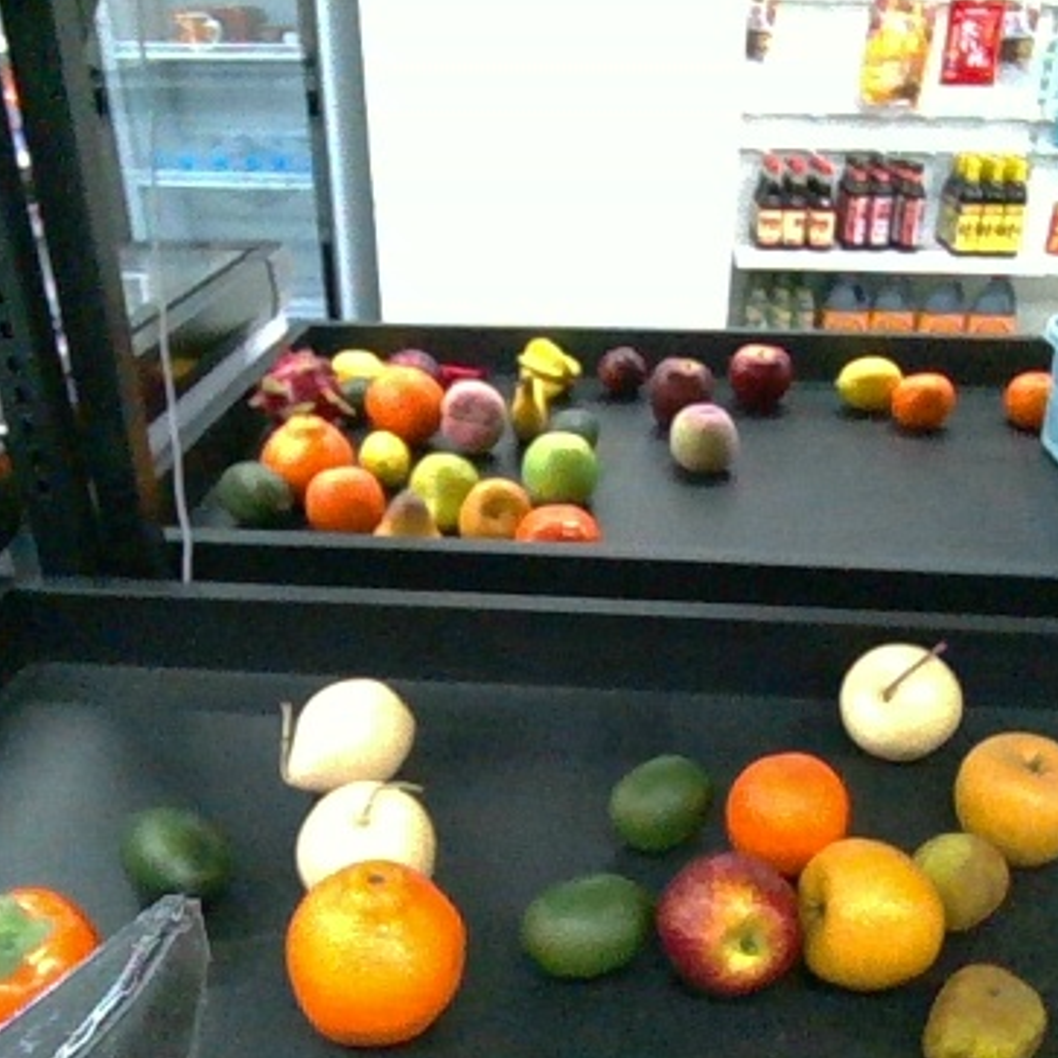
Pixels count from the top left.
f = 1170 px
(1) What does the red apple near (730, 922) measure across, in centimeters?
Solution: 8.1 cm
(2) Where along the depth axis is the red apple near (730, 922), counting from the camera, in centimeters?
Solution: 66.5 cm
